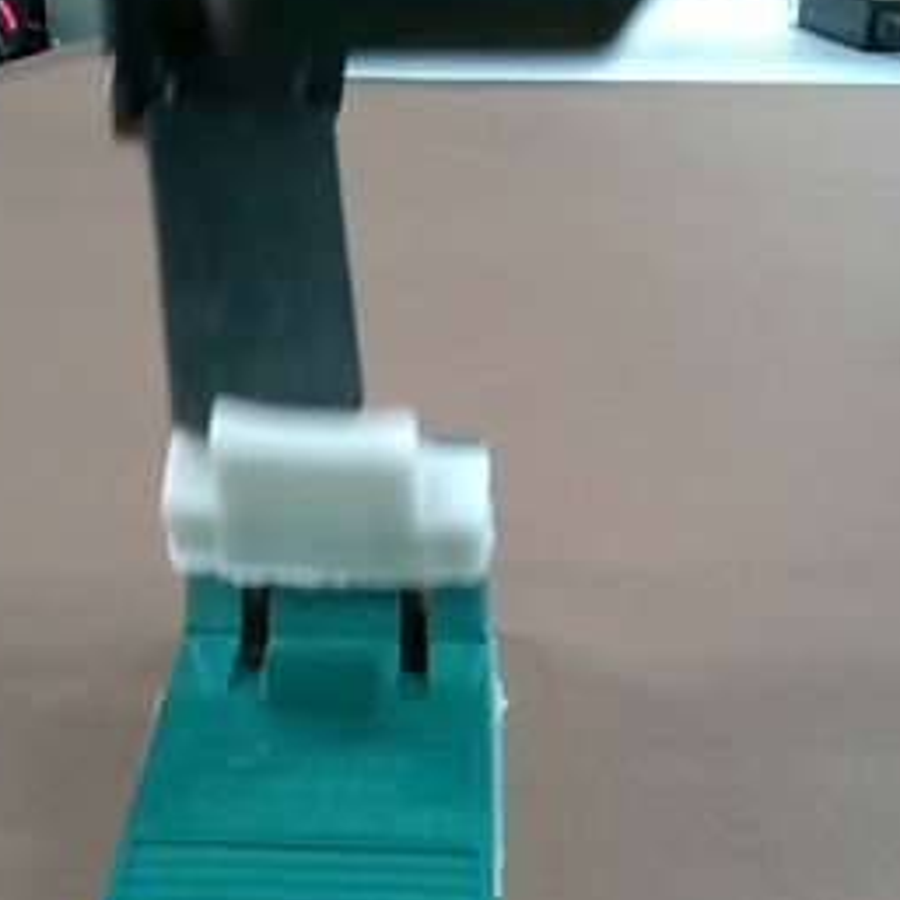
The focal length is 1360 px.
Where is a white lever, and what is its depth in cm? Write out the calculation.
Pixel: (323, 492)
Endpoints: (162, 489), (491, 507)
Apparent size = sqrt((491 - 162)^2 + (507 - 489)^2) = 329 px
True size ≈ 4.2 cm
Distance = focal length * true size / apparent size = 1360 * 4.2 / 329 = 17.4 cm
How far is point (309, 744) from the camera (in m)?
0.17
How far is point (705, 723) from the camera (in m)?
0.23
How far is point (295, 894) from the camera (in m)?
0.15
